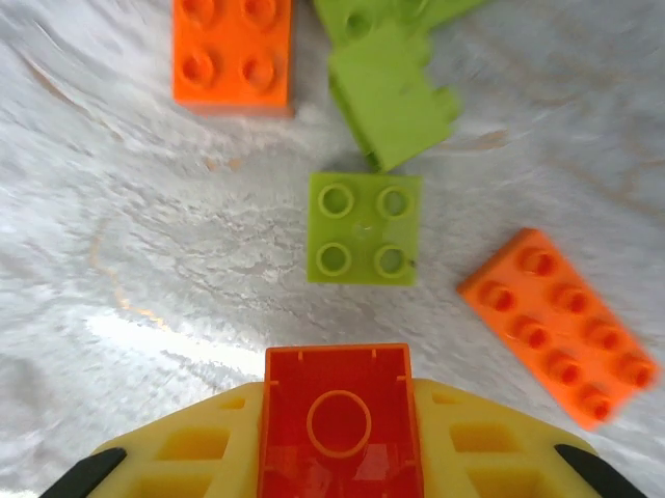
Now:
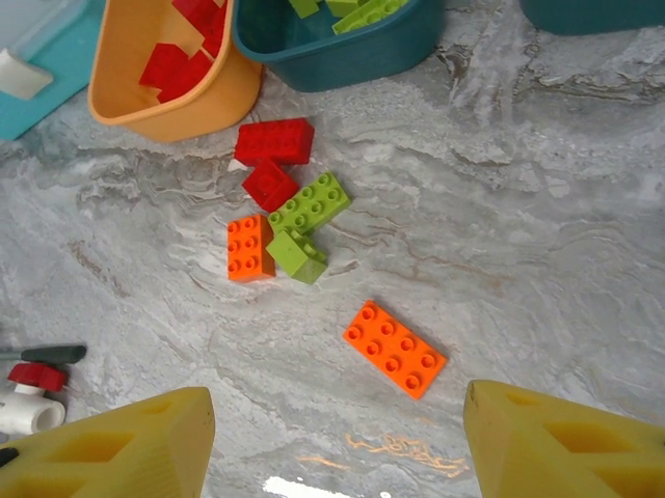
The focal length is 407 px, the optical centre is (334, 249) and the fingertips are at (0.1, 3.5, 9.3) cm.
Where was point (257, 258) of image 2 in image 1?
[277, 61]
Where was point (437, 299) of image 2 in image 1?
[652, 250]
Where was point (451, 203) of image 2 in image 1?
out of view
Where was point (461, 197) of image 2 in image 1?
out of view
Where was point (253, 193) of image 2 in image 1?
out of view
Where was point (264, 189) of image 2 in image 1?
out of view
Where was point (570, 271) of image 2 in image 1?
out of view
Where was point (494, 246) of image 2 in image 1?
out of view
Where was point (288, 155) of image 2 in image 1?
out of view
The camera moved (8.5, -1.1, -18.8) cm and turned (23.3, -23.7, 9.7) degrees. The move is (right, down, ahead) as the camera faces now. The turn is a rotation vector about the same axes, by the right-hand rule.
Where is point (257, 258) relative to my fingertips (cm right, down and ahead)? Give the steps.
In image 1: (277, 61)
Lens distortion: small
With the camera's turn undone = (277, 61) rotated by (-23.3, 23.7, -9.7) degrees = (432, 235)
Disparity in x = 432 - 257 = 175 px
Pixels from centre = 432 - 334 = 98 px
Depth = (focal length × move right - pixels from centre × move ahead) / disparity = (407 × 8.5 - 98 × (-18.8)) / 175 = (3459.5 - (-1842.4)) / 175 = 5301.9 / 175 = 30.3 cm
Right of the camera = (x - centre x) × depth / focal length = (257 - 334) × 30.3 / 407 = -5.7 cm
Down from the camera = (y - centre y) × depth / focal length = (258 - 249) × 30.3 / 407 = 0.7 cm
From the fingertips = (right, down, depth) - fingertips = (-5.7, 0.7, 30.3) - (0.1, 3.5, 9.3) = (-5.8, -2.8, 21.0) cm
If I closed now, would that point be between the fingertips? no
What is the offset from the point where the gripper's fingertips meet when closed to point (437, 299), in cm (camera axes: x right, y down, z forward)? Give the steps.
In image 1: (652, 250)
Lens distortion: small
With the camera's turn undone = (652, 250) rotated by (-23.3, 23.7, -9.7) degrees = (1157, 368)
Disparity in x = 1157 - 437 = 720 px
Pixels from centre = 1157 - 334 = 823 px
Depth = (focal length × move right - pixels from centre × move ahead) / disparity = (407 × 8.5 - 823 × (-18.8)) / 720 = (3459.5 - (-15472.4)) / 720 = 18931.9 / 720 = 26.3 cm
Right of the camera = (x - centre x) × depth / focal length = (437 - 334) × 26.3 / 407 = 6.7 cm
Down from the camera = (y - centre y) × depth / focal length = (299 - 249) × 26.3 / 407 = 3.2 cm
From the fingertips = (right, down, depth) - fingertips = (6.7, 3.2, 26.3) - (0.1, 3.5, 9.3) = (6.6, -0.3, 17.0) cm
If I closed now, would that point be between the fingertips? no
